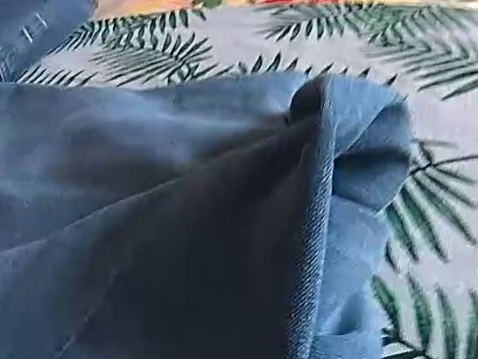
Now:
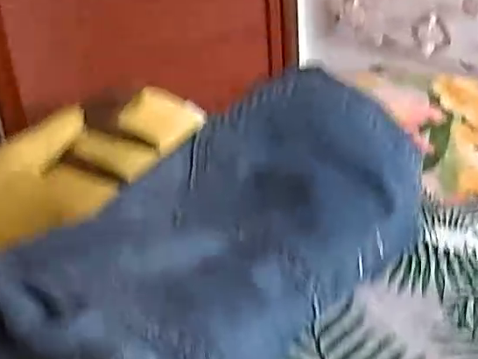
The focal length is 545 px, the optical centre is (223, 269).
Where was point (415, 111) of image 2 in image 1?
out of view
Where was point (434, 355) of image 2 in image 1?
[86, 69]
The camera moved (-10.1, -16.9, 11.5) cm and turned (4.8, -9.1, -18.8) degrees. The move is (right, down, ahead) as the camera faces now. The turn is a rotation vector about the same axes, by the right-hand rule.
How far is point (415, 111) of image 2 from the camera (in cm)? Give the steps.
Same point in image 1: out of view, so can't triangulate
Depth ≈ 108.4 cm
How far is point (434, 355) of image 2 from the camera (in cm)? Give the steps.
Same point in image 1: (86, 69)
Lens distortion: too large to triangulate
Depth ≈ 26.0 cm
